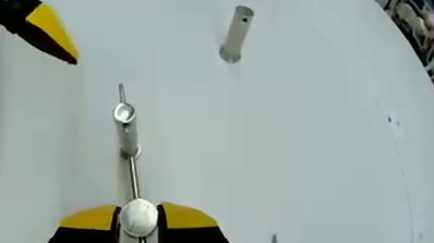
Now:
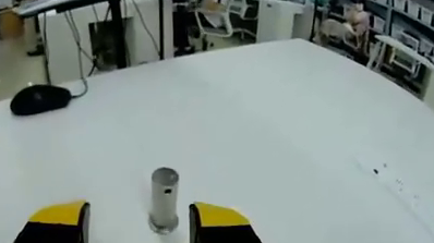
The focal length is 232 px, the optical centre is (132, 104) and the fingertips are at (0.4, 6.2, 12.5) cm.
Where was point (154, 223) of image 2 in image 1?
[224, 53]
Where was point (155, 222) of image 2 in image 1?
[225, 52]
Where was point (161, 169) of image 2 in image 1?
[242, 6]
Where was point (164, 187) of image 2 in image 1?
[243, 16]
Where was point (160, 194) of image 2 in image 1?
[237, 22]
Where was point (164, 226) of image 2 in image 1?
[231, 57]
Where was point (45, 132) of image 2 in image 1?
out of view
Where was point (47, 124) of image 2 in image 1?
out of view
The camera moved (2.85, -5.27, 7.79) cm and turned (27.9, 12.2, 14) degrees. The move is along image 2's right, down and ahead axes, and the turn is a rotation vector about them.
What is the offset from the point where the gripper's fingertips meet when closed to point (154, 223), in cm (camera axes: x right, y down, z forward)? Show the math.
Match in image 1: (224, 53)
Lens distortion: too large to triangulate
Depth by eye ≈ 18.0 cm
Right of the camera ≈ 1.9 cm
Down from the camera ≈ 10.3 cm
Offset = (right, down, depth) - fingertips = (1.9, 10.3, 18.0) - (0.4, 6.2, 12.5) = (1.5, 4.1, 5.5) cm
Between the fingers? no
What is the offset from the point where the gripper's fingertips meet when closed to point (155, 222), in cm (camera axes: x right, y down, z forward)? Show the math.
Match in image 1: (225, 52)
Lens distortion: too large to triangulate
Depth by eye ≈ 17.8 cm
Right of the camera ≈ 1.9 cm
Down from the camera ≈ 10.1 cm
Offset = (right, down, depth) - fingertips = (1.9, 10.1, 17.8) - (0.4, 6.2, 12.5) = (1.5, 3.9, 5.3) cm
Between the fingers? no
